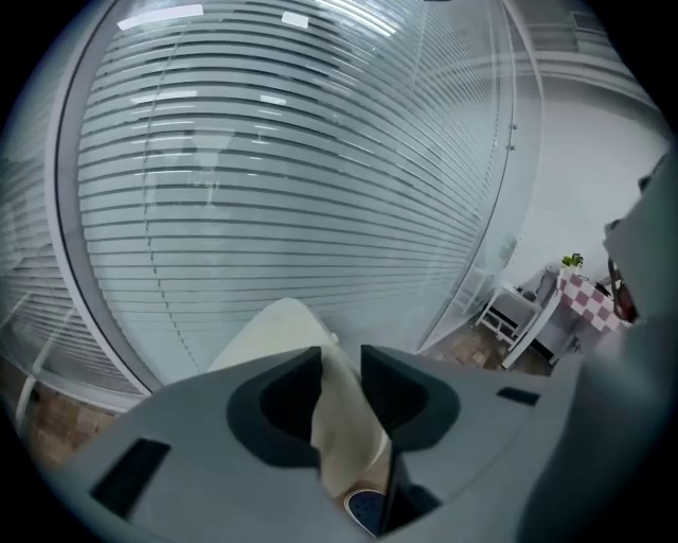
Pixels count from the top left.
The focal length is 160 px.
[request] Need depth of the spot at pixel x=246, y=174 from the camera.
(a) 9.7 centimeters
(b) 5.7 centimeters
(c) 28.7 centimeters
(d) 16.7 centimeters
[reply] d
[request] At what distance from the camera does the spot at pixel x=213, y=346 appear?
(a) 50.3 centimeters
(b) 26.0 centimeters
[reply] b
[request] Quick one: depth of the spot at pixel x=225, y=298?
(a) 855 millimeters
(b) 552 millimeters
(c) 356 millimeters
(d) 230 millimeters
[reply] d
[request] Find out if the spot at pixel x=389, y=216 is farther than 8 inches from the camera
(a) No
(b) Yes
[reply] b
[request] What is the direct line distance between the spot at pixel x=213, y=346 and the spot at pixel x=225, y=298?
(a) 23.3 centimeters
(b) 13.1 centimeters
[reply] b
